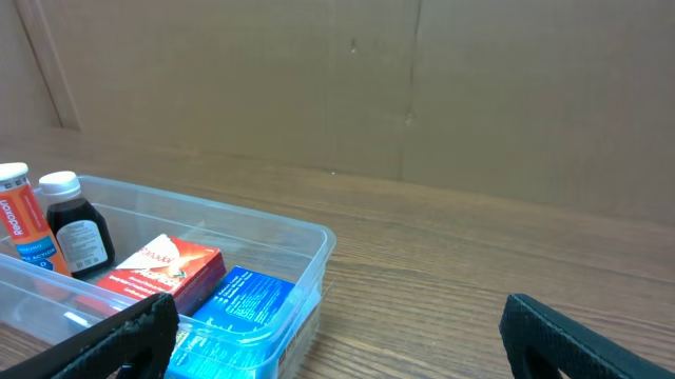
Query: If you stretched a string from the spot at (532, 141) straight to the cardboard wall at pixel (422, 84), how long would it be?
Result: 19.2 centimetres.
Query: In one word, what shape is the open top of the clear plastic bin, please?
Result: Rectangular
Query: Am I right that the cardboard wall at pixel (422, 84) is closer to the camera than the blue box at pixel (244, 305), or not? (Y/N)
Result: N.
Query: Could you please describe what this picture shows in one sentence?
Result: A clear plastic bin holding a few packages and containers sits on a wood-grain surface in front of a plain brown backdrop, with dark gripper fingers at the bottom edge.
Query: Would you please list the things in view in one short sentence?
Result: There is a clear plastic bin with a red box, a blue box, a dark bottle with a white cap, and an orange tube with a white cap, plus two black gripper fingers.
